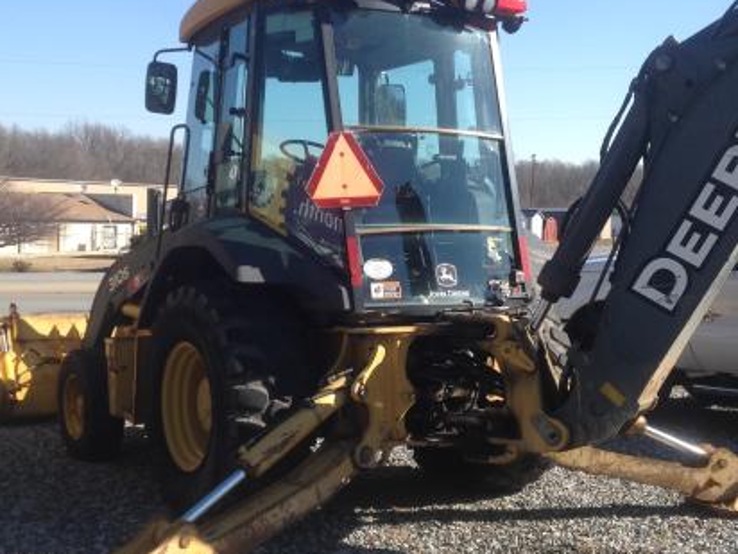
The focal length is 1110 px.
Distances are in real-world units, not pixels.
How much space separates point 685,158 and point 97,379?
4.21 meters

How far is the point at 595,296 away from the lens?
5288 millimetres

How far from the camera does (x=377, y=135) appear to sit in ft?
18.2

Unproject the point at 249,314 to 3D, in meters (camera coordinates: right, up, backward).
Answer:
(-0.59, -0.19, -5.46)

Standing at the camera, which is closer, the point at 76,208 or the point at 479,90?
the point at 479,90

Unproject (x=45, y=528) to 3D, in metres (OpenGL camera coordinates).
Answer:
(-1.70, -1.32, -5.78)

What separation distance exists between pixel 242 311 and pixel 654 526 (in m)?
2.51

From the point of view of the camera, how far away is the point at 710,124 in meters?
4.73

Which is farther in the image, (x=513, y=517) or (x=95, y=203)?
(x=95, y=203)

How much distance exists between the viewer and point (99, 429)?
7.28 meters

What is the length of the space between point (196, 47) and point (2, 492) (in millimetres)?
2923

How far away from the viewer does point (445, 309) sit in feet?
17.7

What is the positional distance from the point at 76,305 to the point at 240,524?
22.5 metres

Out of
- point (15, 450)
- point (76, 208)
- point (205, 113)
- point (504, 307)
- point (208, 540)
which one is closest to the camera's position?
point (208, 540)

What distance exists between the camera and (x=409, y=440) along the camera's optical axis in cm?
543

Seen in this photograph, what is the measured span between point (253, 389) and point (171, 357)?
1.03m

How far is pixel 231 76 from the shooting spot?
6.11 meters

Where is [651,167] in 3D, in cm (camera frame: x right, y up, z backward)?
(123, 48, -491)

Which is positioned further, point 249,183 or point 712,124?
point 249,183

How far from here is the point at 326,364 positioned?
18.2 feet

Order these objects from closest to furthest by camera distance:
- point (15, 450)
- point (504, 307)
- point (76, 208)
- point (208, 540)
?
point (208, 540)
point (504, 307)
point (15, 450)
point (76, 208)

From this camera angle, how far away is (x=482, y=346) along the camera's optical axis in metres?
5.33

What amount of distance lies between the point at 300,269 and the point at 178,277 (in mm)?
1236
